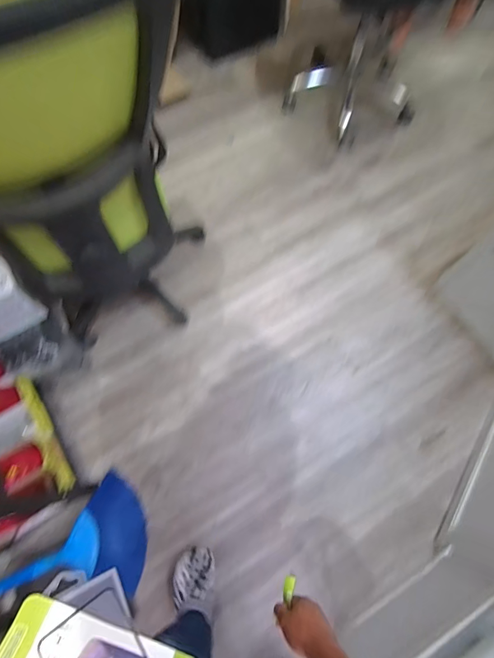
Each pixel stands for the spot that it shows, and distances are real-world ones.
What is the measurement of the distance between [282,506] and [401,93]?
5.367 feet

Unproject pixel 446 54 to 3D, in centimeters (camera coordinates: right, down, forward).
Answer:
(93.1, -128.5, 166.2)

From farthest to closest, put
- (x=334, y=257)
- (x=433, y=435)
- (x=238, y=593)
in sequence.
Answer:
1. (x=334, y=257)
2. (x=433, y=435)
3. (x=238, y=593)

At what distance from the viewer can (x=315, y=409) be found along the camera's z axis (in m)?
1.204

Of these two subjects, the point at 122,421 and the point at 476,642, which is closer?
the point at 476,642

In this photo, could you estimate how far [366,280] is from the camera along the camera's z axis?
132.6 cm

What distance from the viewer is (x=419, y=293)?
1.293m

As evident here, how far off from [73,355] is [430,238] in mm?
1320

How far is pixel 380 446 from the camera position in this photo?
1163mm

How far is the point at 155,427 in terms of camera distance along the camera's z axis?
1.187m

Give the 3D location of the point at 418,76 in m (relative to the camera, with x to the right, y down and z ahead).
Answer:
(0.797, -1.177, 1.654)

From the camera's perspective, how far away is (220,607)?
40.34 inches

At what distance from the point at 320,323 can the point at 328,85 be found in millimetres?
1051

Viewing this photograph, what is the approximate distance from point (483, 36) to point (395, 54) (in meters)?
0.483

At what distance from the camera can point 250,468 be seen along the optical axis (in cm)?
115.3

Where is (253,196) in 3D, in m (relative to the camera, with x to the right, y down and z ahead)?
(0.026, -0.544, 1.453)

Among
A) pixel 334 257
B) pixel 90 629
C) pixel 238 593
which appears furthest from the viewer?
pixel 334 257

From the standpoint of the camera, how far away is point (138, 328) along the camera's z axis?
1.297 metres

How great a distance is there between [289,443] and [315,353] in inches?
12.58

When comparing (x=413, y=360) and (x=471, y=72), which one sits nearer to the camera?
(x=413, y=360)

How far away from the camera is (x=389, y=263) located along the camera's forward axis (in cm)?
133.6

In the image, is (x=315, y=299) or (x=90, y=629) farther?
(x=315, y=299)

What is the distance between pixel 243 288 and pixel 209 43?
4.073ft
